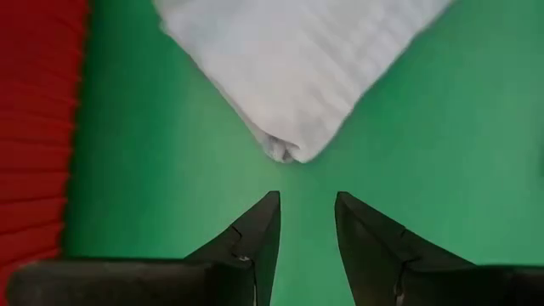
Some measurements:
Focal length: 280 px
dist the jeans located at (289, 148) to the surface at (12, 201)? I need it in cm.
Straight line: 30.2 centimeters.
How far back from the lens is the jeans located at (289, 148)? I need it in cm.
I'd estimate 32.5 centimeters.
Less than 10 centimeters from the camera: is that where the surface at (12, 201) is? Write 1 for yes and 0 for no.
0
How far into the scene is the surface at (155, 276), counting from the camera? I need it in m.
Roughly 0.035 meters.
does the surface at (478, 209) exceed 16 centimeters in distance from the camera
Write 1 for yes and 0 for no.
1
